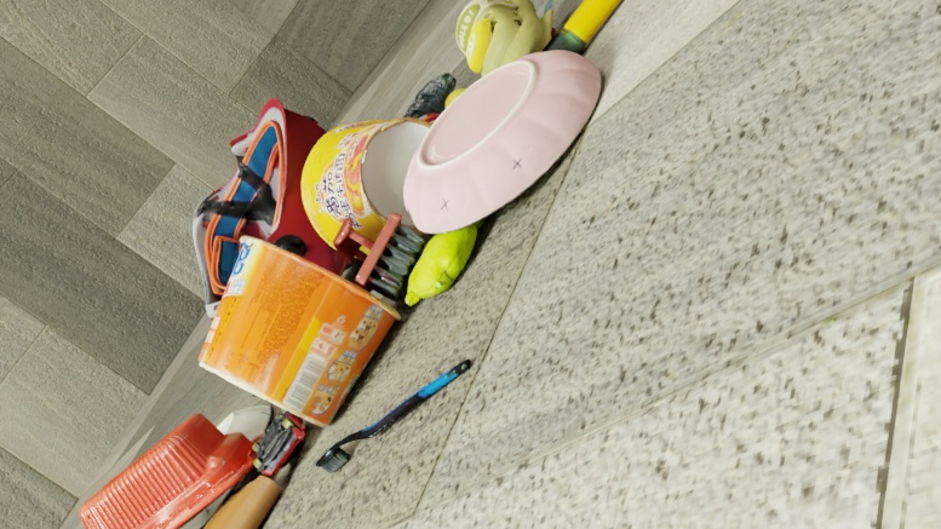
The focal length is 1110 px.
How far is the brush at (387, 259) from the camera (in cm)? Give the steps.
Edges: (337, 235), (415, 266)
Actual size across the view ≈ 7.1 cm
Size in the image = √((415 − 337)² + (266 − 235)²) = 84 px
Distance from the camera = focal length × actual size / size in the image = 1110 × 7.1 / 84 = 93.8 cm
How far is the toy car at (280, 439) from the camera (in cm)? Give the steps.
Edges: (294, 415), (261, 474)
Actual size across the view ≈ 5.9 cm
Size in the image = √((294 − 261)² + (474 − 415)²) = 68 px
Distance from the camera = focal length × actual size / size in the image = 1110 × 5.9 / 68 = 96.3 cm
